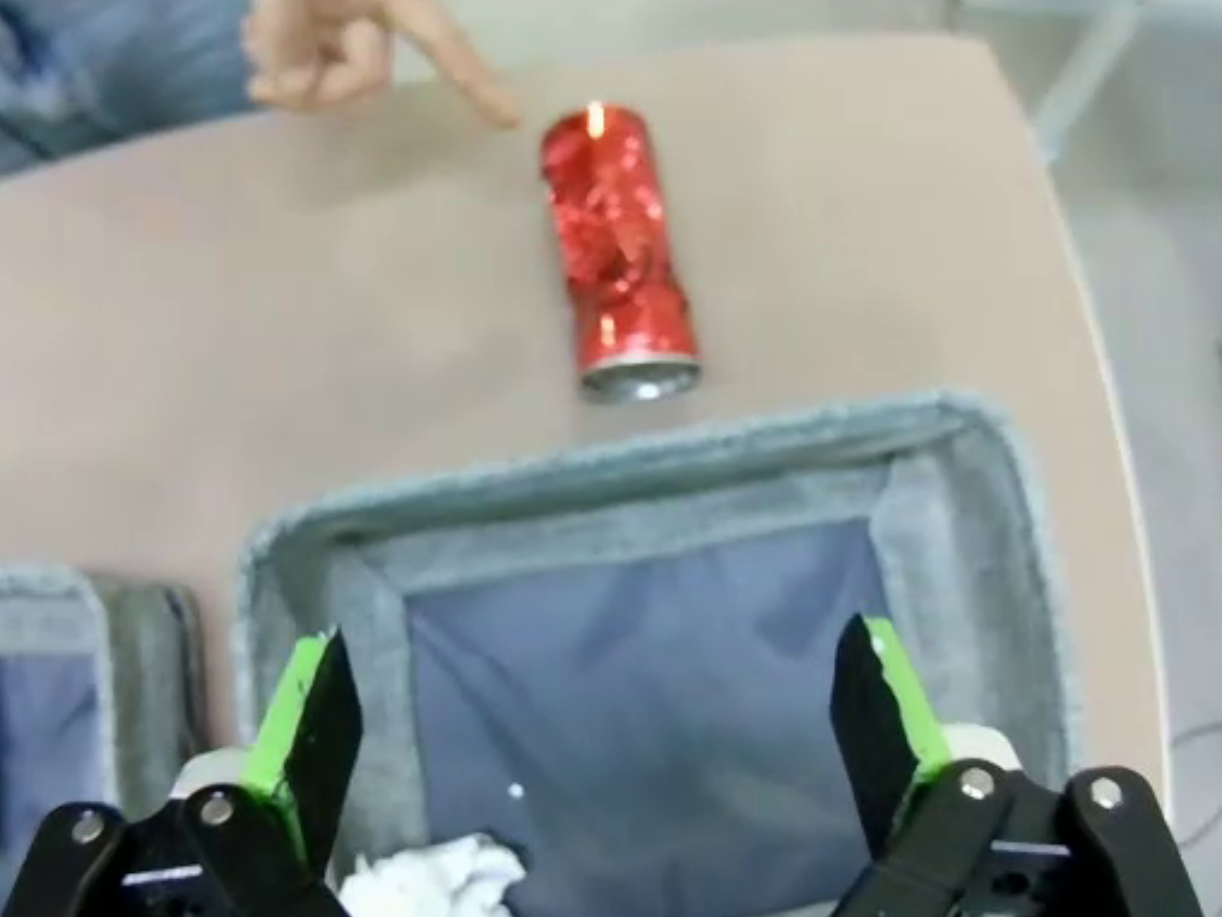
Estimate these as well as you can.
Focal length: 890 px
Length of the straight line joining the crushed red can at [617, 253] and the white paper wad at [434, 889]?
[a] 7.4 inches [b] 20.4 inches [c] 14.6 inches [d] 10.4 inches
d
